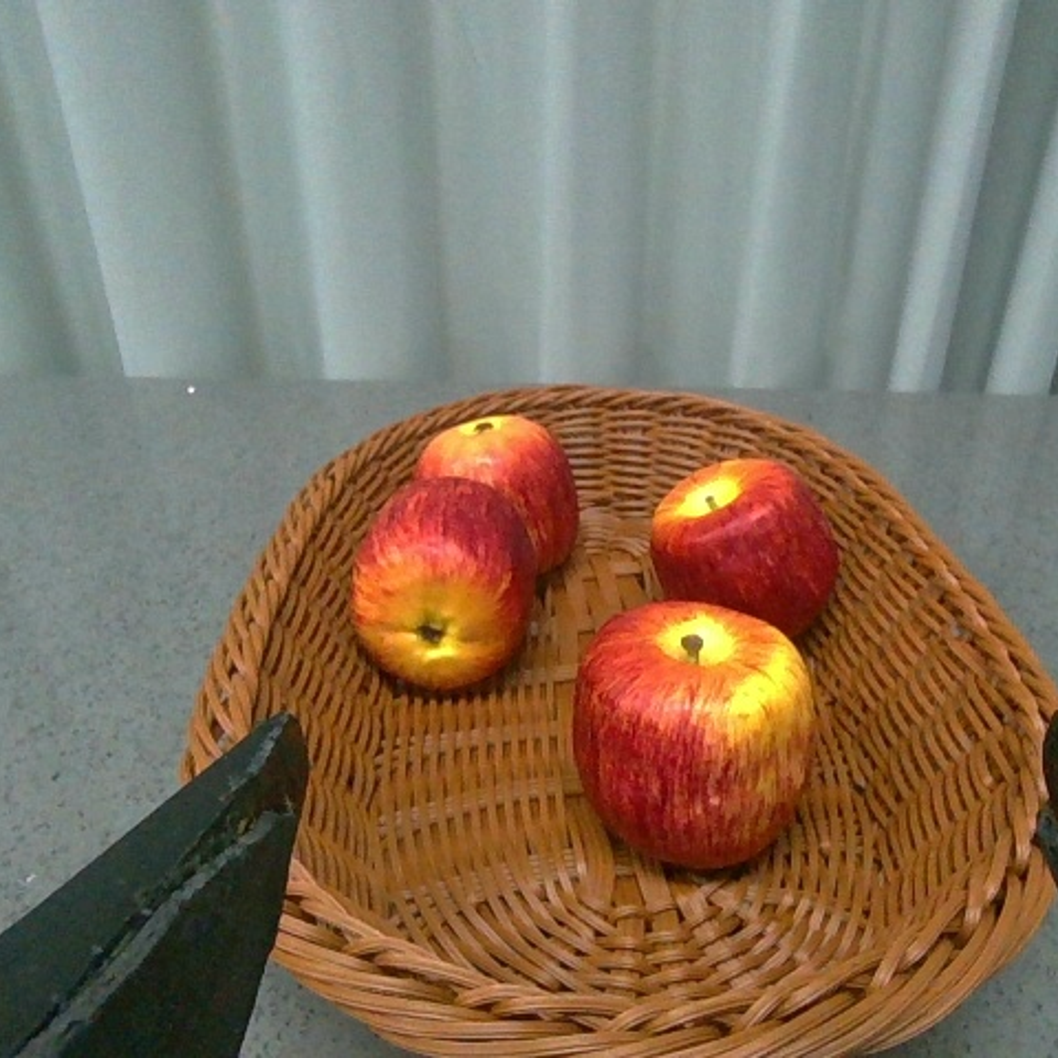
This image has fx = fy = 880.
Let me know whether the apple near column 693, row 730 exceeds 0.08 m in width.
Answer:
No.
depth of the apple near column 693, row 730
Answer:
Approximately 227 mm.
